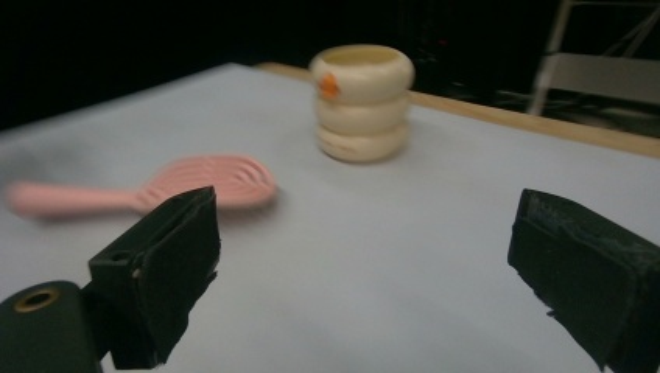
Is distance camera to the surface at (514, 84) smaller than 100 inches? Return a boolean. true
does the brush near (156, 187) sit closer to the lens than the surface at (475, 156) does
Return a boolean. true
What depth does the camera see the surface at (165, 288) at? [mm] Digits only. 67
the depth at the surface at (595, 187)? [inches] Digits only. 11.7
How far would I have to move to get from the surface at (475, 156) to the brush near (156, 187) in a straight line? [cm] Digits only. 31.2
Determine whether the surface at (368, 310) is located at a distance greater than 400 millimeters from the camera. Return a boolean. false
